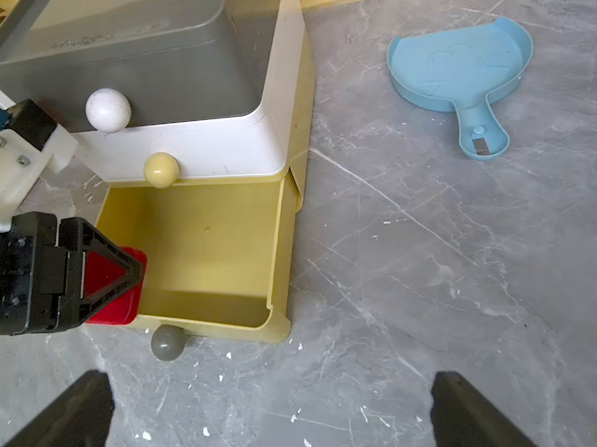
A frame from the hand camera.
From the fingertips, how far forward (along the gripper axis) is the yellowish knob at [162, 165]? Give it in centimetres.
Estimated 21.1 centimetres.
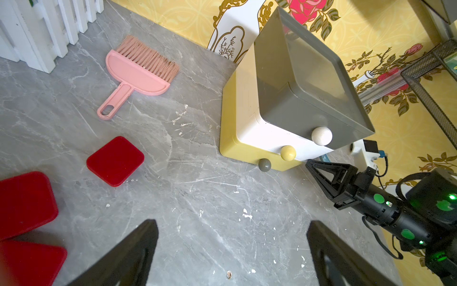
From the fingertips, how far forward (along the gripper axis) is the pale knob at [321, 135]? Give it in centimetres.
Estimated 15.9 centimetres.
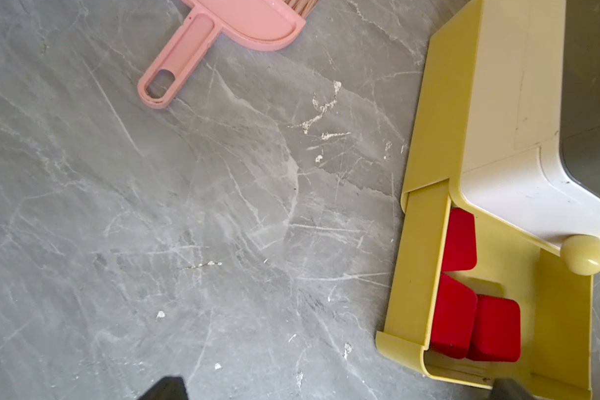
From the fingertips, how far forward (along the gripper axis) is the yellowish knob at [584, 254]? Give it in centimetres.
Estimated 13.6 centimetres.
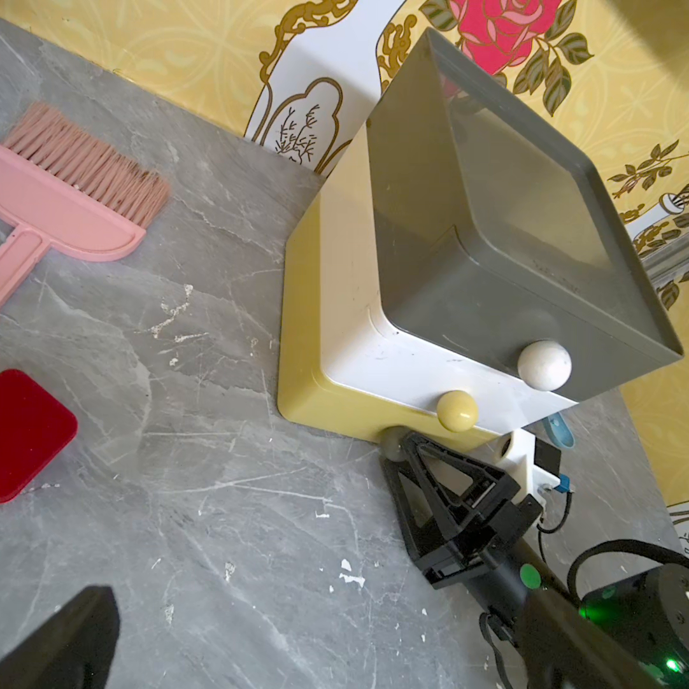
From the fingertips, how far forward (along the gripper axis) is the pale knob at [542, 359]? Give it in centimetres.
Estimated 16.6 centimetres.
